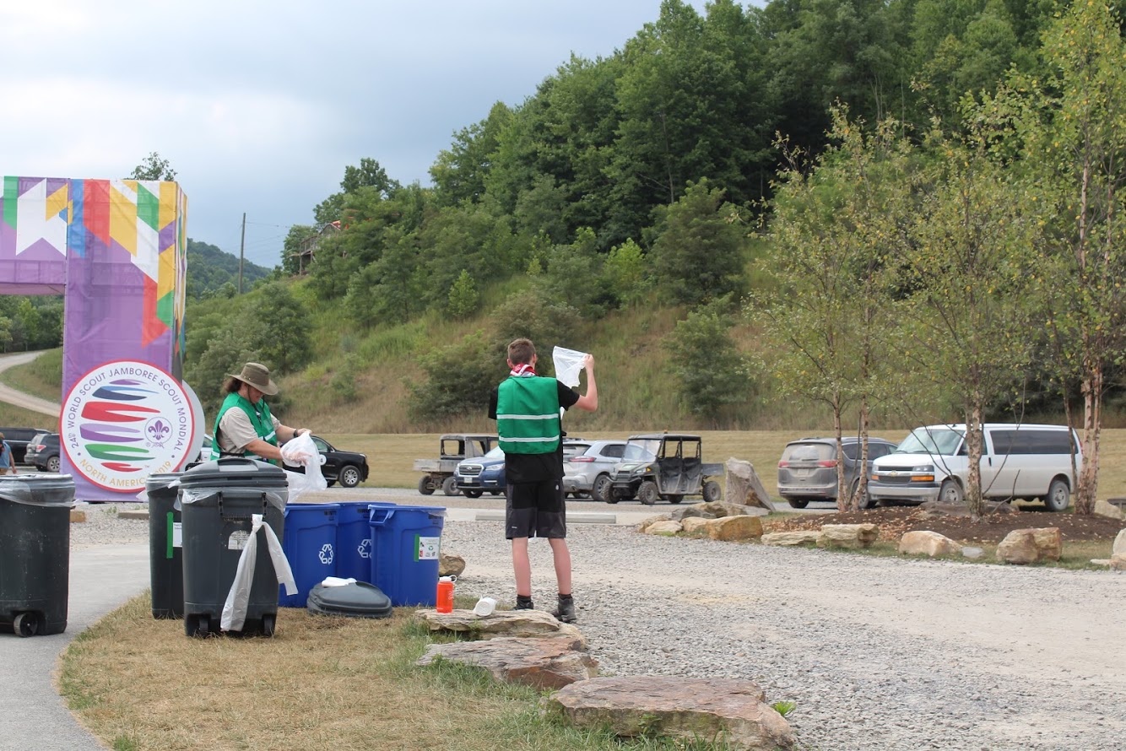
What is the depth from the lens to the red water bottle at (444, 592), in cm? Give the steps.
Edge pixels: (446, 576), (443, 613)
Actual size across the view ≈ 25.5 cm
Size in the image = sqrt((446 - 443)^2 + (613 - 576)^2) = 37 px
Focal length ≈ 1190 px
Depth = focal length * actual size / size in the image = 1190 * 25.5 / 37 = 820.1 cm
